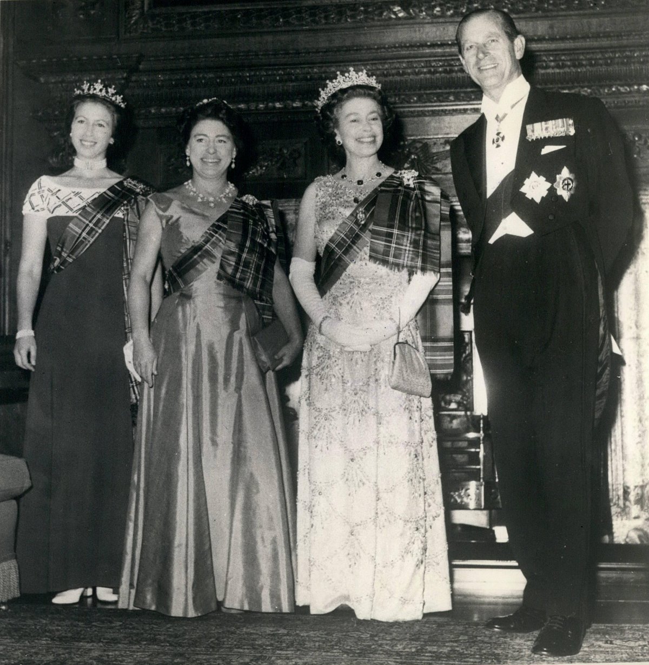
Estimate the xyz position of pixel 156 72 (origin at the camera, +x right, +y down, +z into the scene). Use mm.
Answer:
(-787, -1217, 3746)

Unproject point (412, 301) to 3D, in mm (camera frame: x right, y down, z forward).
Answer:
(282, -100, 2551)

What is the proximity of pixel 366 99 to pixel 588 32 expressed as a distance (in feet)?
4.82

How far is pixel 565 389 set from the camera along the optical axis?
2.21 metres

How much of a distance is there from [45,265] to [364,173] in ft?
5.16

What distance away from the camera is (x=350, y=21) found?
365cm

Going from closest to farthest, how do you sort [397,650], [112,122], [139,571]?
[397,650], [139,571], [112,122]

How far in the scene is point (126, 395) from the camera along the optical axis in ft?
9.37

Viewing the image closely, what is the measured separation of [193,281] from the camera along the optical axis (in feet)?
8.78

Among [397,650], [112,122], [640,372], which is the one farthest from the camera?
[640,372]

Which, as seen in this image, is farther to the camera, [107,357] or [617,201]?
[107,357]

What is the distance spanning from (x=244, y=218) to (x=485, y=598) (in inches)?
62.5

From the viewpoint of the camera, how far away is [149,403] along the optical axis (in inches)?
105

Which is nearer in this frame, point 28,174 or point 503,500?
point 503,500

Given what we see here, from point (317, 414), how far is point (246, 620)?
0.67m

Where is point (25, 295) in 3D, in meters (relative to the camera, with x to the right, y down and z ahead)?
(-1.09, -0.13, 2.90)

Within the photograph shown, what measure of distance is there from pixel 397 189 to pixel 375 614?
52.8 inches

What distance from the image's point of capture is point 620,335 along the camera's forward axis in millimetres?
3547

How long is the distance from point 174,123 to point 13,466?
1.80m

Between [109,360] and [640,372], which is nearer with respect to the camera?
[109,360]

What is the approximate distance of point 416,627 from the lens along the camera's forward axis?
92.9 inches

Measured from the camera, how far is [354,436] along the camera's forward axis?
8.27ft

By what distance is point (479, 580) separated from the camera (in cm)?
300
